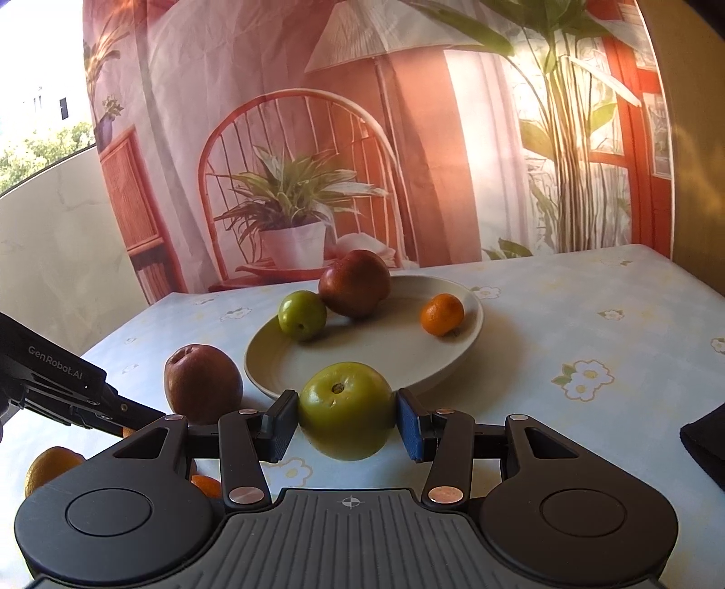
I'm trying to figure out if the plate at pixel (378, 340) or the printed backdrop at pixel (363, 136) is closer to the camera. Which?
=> The plate is closer to the camera.
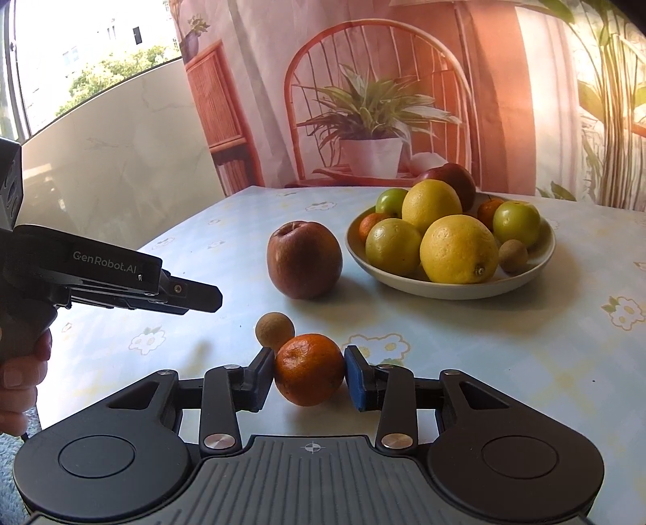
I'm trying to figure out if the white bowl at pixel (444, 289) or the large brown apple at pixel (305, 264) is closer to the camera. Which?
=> The white bowl is closer to the camera.
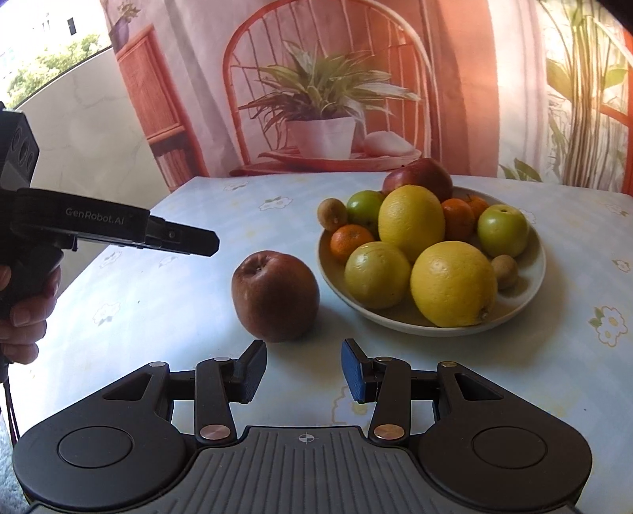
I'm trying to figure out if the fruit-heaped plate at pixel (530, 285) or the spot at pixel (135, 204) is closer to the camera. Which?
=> The fruit-heaped plate at pixel (530, 285) is closer to the camera.
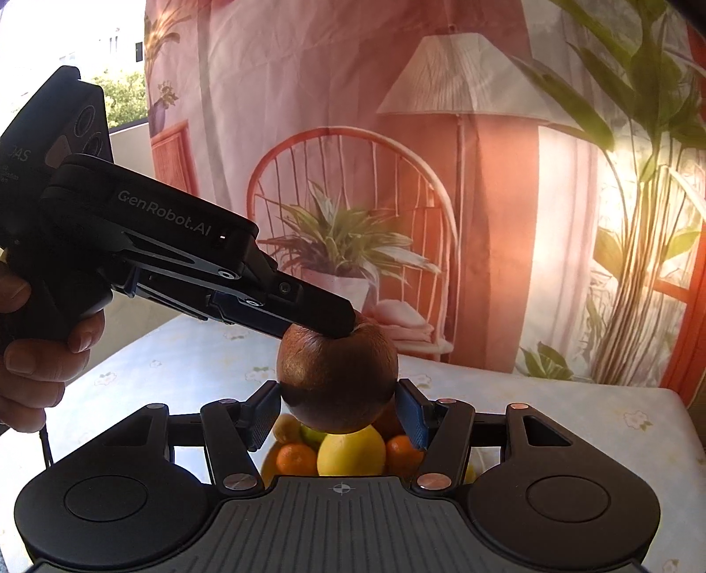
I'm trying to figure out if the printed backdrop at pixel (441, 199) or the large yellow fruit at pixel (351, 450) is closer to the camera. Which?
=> The large yellow fruit is closer to the camera.
